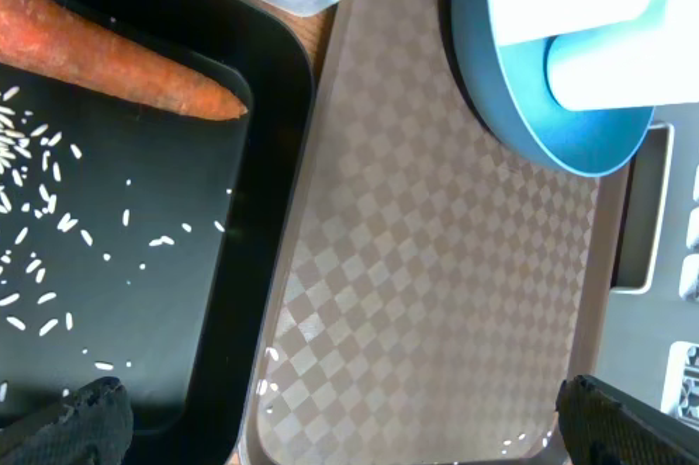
Give the position of the light blue cup in the camera frame (x right, y down, z forward), in inches. 6.9, -2.8, 12.9
